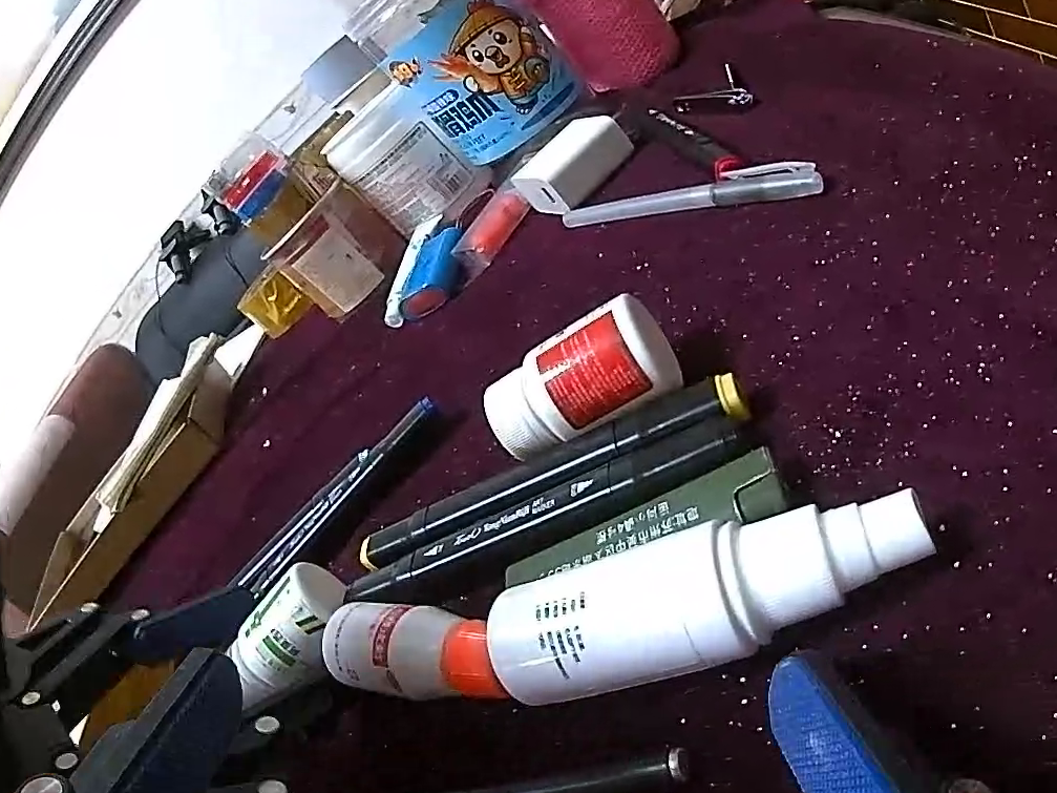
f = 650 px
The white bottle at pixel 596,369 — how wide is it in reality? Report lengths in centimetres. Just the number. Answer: 2.9
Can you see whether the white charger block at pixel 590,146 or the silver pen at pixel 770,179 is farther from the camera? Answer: white charger block
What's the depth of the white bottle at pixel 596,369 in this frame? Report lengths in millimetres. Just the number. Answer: 180
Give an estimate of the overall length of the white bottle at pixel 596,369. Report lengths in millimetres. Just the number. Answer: 61
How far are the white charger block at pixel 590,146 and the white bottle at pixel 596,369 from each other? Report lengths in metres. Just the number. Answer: 0.194
